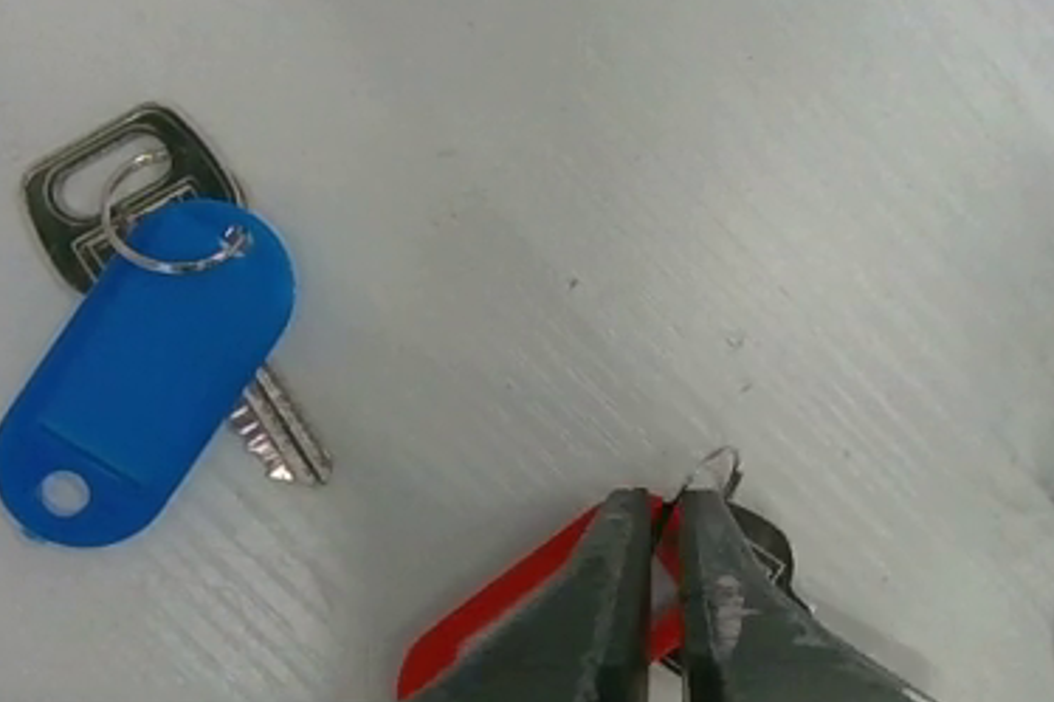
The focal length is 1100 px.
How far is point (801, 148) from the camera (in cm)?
15.6
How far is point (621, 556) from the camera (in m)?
0.116
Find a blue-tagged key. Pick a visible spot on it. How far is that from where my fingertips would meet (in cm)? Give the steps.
Where the fingertips would meet: at (661, 512), depth ≈ 14.9 cm
Blue-tagged key: at (114, 415), depth ≈ 13.7 cm
Ahead = object depth - fingertip depth = 13.7 - 14.9 = -1.2 cm
Right of the fingertips ≈ -6.8 cm
Down from the fingertips ≈ -1.3 cm
Total distance = √(ahead² + right² + down²) = √((-1.2)² + (-6.8)² + (-1.3)²) = 7.0 cm
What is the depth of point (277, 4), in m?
0.142
